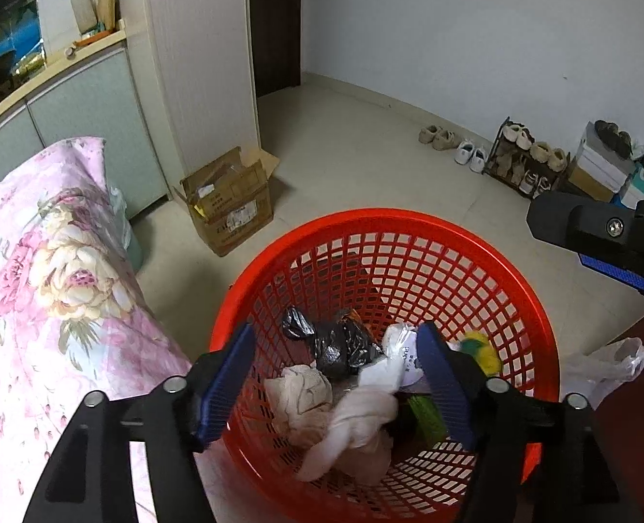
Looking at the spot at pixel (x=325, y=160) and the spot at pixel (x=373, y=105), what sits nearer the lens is the spot at pixel (x=325, y=160).
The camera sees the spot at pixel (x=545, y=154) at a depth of 1.05 m.
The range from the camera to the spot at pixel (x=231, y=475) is 0.11 m.
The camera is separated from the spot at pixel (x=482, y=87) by 1.26 m.
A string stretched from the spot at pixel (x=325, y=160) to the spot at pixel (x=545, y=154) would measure 1.09 m.
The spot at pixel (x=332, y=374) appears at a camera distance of 0.20 m.
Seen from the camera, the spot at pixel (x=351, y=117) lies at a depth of 1.67 m.
